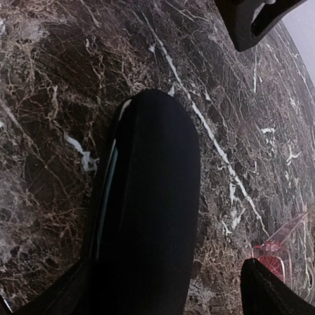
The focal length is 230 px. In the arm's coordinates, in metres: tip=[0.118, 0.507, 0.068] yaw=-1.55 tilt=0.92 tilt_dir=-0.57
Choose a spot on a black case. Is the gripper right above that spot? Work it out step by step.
Black case: pixel (150, 197)
Where the gripper would land: (149, 267)
Offset right in the image ≈ 0.001 m
Offset up in the image ≈ 0.036 m
Image right, in the arm's axes = (cos(yaw), sin(yaw)) = (cos(-1.55), sin(-1.55)) = (0.021, -1.000)
Image up, in the arm's axes = (-sin(yaw), cos(yaw)) = (1.000, 0.021)
Move = offset right × image right + offset up × image up = 0.001 × (0.021, -1.000) + 0.036 × (1.000, 0.021) = (0.036, 0.000) m
New position = tip + move = (0.118, 0.507) + (0.036, 0.000) = (0.154, 0.507) m
Distance to move = √(0.036² + 0.000²) = 0.036 m
Lined up (within 0.02 m)? 0.036 ≥ 0.02, so no
